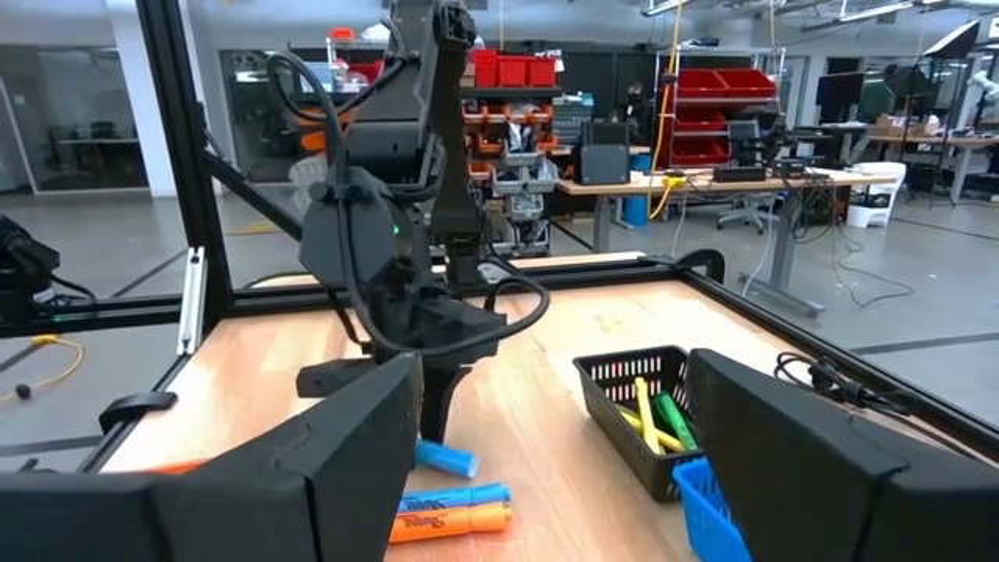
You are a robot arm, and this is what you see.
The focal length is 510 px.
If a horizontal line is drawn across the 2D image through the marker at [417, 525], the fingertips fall above it.
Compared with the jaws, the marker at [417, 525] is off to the left.
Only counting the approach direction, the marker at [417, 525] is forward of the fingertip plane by 6.6 inches.
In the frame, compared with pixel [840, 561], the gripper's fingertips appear higher.
